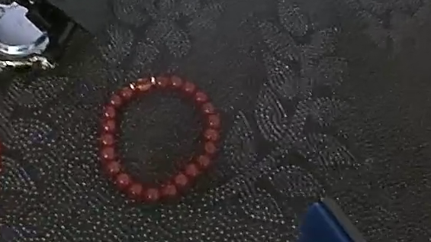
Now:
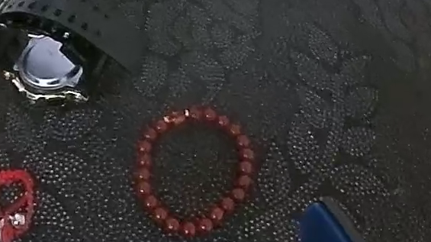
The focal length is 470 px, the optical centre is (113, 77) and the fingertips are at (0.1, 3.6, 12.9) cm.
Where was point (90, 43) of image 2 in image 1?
[55, 9]
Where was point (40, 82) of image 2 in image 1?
[8, 50]
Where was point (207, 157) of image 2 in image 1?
[172, 124]
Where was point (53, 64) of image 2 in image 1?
[21, 32]
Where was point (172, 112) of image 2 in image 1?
[138, 79]
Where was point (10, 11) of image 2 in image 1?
out of view
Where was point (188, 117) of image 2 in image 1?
[154, 85]
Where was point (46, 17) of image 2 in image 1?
out of view
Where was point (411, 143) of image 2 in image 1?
[381, 114]
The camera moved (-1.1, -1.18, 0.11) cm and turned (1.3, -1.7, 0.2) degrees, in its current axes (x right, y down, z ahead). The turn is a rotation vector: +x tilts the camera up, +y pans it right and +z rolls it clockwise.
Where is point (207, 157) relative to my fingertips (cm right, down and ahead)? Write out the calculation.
Same point in image 1: (172, 124)
Lens distortion: too large to triangulate
Estimated depth ≈ 23.3 cm
Right of the camera ≈ 4.8 cm
Down from the camera ≈ 4.1 cm
From the fingertips = (right, down, depth) - fingertips = (4.8, 4.1, 23.3) - (0.1, 3.6, 12.9) = (4.7, 0.5, 10.4) cm
Between the fingers? no
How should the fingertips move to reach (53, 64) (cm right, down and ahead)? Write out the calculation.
Same point in image 1: (21, 32)
Lens distortion: small
With the camera's turn undone = (21, 32) rotated by (-1.3, 1.7, -0.2) degrees = (35, 43)
Parallax in y = 43 - 64 = -21 px
Pixels from centre = 43 - 77 = -34 px
Depth = (focal length · move down - pixels from centre · move ahead) / parallax = (470 · (-1.18) - (-34) · 0.11) / (-21) = (-554.6 - (-3.74)) / (-21) = -550.86 / (-21) = 26.2 cm
Right of the camera = (x - centre x) · depth / focal length = (53 - 113) · 26.2 / 470 = -3.3 cm
Down from the camera = (y - centre y) · depth / focal length = (64 - 77) · 26.2 / 470 = -0.7 cm
From the fingertips = (right, down, depth) - fingertips = (-3.3, -0.7, 26.2) - (0.1, 3.6, 12.9) = (-3.4, -4.3, 13.3) cm
Between the fingers? no
